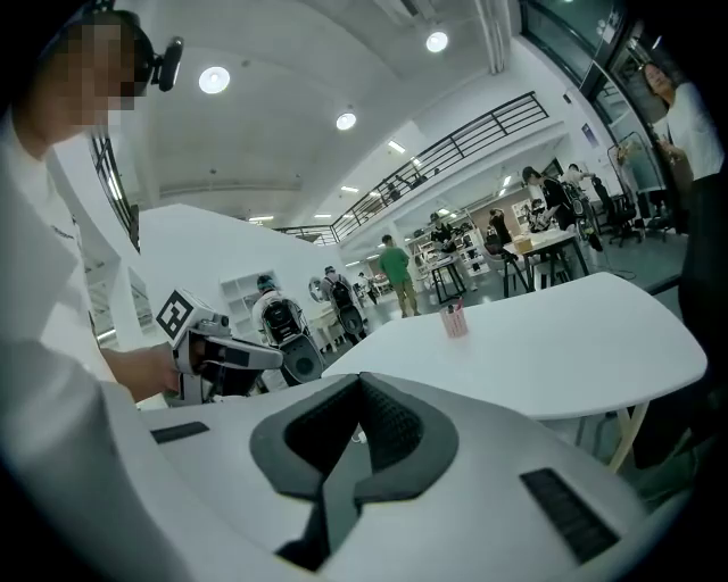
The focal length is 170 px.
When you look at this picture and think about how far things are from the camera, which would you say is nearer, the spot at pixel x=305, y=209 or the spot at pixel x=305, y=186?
The spot at pixel x=305, y=186
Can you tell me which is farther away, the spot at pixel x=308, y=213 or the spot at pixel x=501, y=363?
The spot at pixel x=308, y=213
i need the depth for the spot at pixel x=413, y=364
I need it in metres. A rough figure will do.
Approx. 0.5m
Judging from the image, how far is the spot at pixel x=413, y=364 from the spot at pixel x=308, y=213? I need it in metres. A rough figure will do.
Approx. 8.4m
